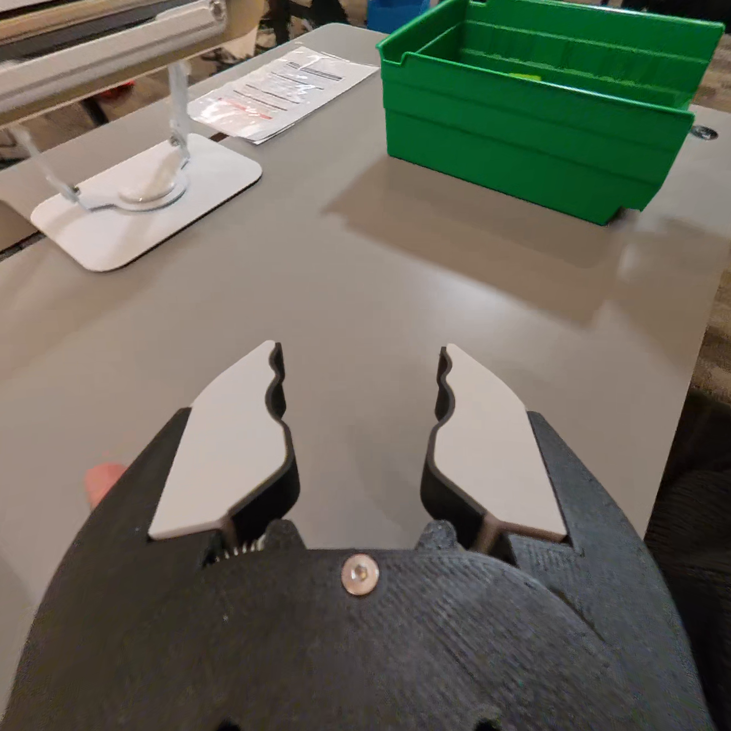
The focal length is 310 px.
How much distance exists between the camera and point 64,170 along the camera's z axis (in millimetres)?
391

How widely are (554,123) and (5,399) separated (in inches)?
19.98

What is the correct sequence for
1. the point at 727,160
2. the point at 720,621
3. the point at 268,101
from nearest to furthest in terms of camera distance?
the point at 720,621 → the point at 727,160 → the point at 268,101

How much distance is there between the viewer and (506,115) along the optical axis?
11.19 inches

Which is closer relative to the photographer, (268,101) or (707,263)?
(707,263)

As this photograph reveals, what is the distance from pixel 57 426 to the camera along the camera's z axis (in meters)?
0.227

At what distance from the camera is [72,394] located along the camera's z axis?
0.786ft

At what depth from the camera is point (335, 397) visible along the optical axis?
0.769 ft

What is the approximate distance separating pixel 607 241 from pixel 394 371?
26.4 cm

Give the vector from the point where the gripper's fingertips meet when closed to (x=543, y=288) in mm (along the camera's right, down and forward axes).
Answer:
(165, -61, 138)

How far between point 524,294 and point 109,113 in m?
2.920

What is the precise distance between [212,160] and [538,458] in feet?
1.589

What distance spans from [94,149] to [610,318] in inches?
25.45

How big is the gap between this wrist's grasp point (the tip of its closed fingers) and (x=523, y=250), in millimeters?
249

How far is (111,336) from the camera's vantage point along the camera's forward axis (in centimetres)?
26.6

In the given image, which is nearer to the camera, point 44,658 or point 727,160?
point 44,658

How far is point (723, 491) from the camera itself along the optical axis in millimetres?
205

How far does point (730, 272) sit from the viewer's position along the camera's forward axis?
1.208 meters

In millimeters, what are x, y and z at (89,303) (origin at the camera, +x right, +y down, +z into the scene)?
(-256, -57, 285)

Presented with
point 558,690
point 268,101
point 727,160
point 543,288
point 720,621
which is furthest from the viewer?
point 268,101

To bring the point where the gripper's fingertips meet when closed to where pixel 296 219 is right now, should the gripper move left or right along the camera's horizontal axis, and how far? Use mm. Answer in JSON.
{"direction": "left", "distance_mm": 75}

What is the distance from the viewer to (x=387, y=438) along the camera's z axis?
8.61 inches

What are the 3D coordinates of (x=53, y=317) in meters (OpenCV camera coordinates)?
(-0.282, -0.043, 0.277)

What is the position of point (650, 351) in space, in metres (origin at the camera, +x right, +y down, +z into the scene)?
(0.229, -0.011, 0.247)

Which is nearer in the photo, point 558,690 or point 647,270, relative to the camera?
point 558,690

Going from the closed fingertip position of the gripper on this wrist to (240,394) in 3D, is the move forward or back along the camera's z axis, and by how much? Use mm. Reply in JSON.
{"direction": "back", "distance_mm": 50}

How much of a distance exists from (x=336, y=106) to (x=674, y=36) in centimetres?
39.5
